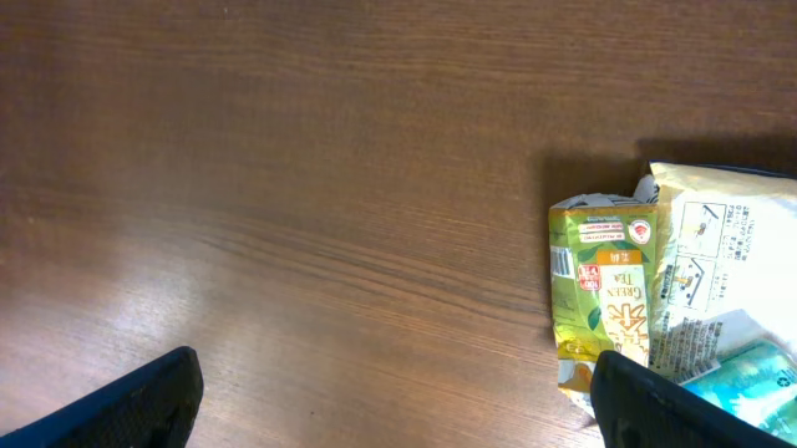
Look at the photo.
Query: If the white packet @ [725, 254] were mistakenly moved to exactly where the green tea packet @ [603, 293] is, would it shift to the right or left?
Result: left
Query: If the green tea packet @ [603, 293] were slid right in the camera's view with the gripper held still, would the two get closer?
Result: no
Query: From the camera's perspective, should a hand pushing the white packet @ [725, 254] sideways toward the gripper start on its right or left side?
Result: right
